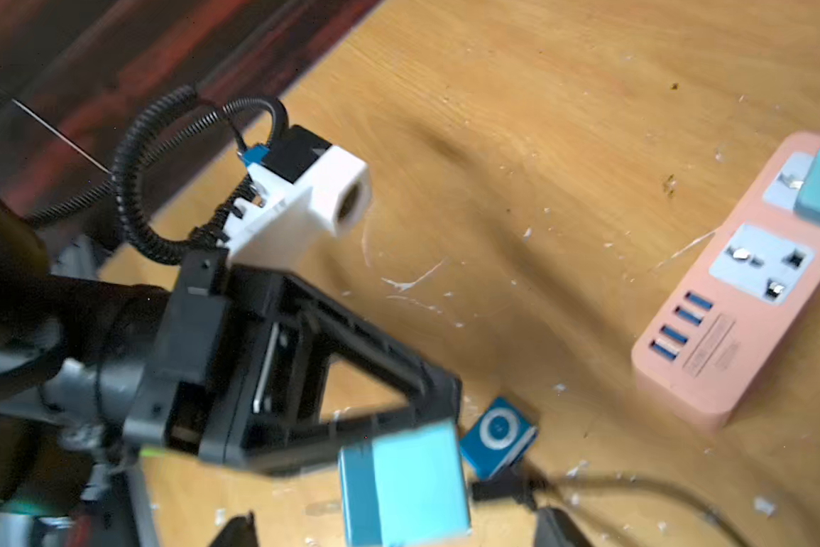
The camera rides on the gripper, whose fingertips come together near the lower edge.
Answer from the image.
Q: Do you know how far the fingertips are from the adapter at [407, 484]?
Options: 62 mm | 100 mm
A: 62 mm
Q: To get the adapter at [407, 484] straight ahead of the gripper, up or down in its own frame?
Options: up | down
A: down
